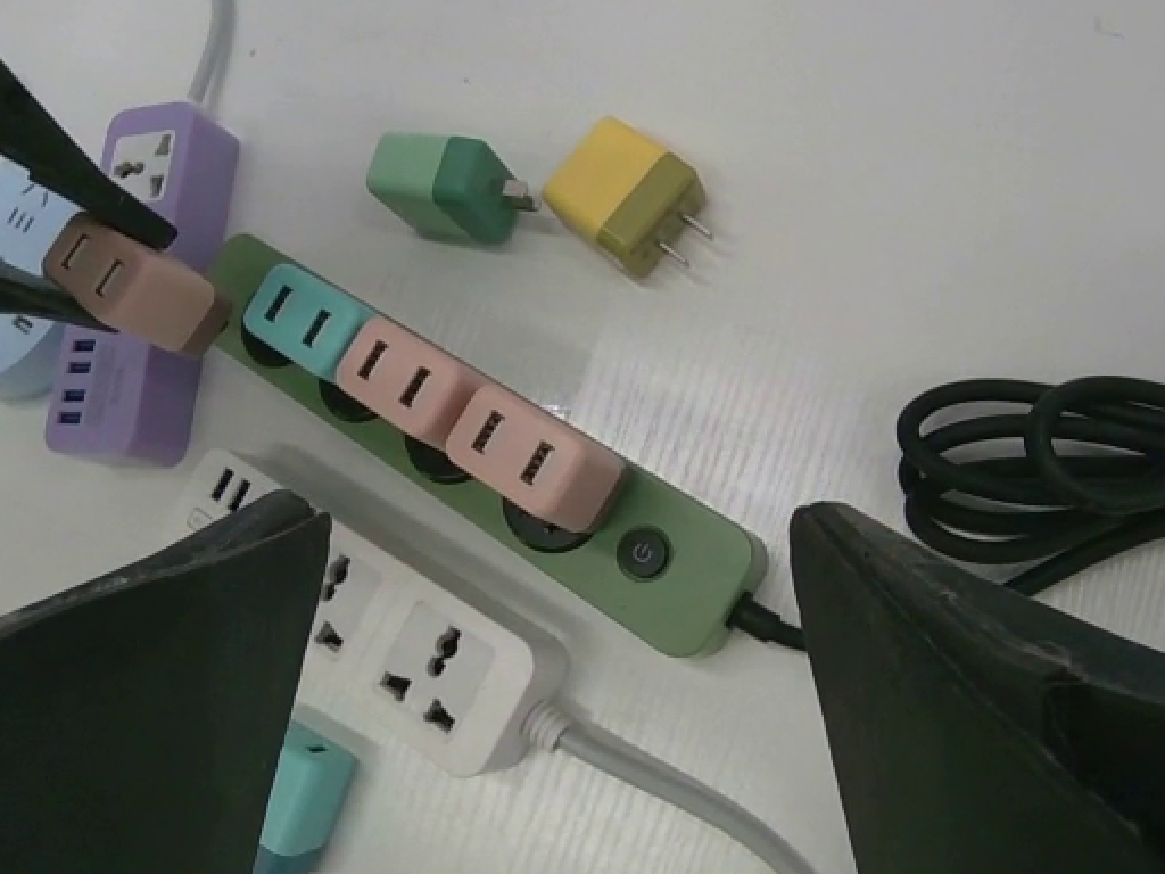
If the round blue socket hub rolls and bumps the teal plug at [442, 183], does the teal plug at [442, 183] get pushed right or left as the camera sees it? right
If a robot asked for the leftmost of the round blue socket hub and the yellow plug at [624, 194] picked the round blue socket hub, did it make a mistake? no
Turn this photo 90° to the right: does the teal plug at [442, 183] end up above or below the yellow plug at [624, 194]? above
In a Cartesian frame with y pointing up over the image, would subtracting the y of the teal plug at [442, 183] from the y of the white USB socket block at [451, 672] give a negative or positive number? negative
